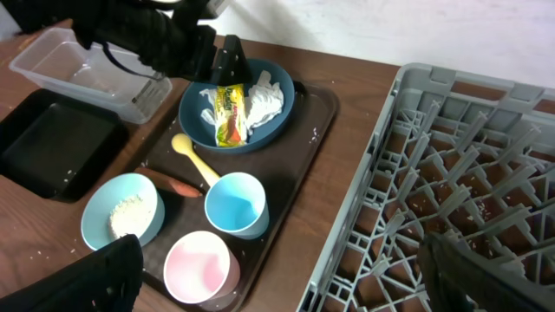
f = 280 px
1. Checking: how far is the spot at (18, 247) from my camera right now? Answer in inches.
18.4
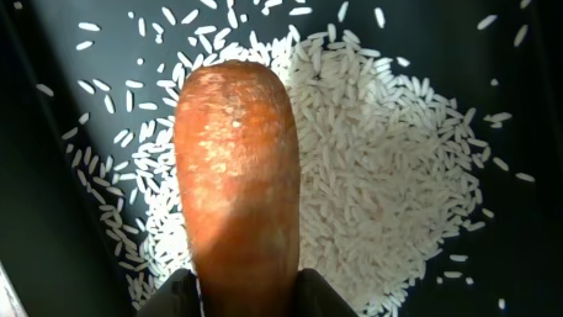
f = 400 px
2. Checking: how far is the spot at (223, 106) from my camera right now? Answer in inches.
3.0
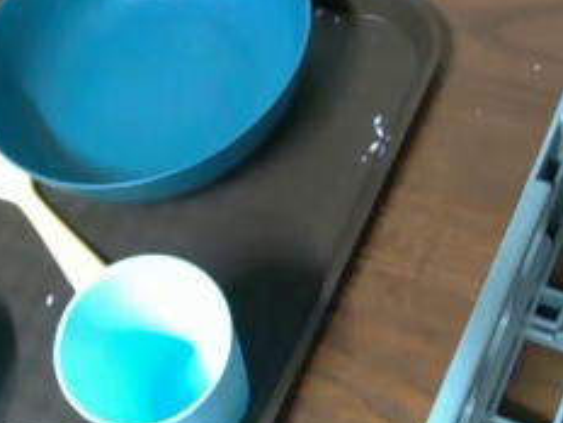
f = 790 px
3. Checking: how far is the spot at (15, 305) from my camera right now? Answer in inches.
17.3
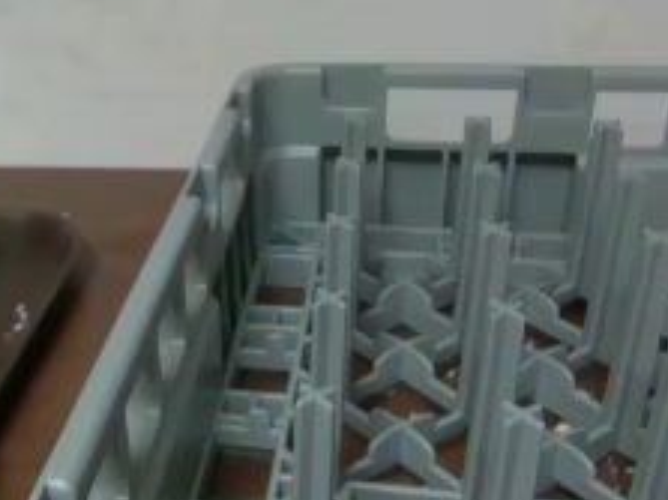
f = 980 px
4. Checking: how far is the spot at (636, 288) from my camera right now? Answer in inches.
14.6
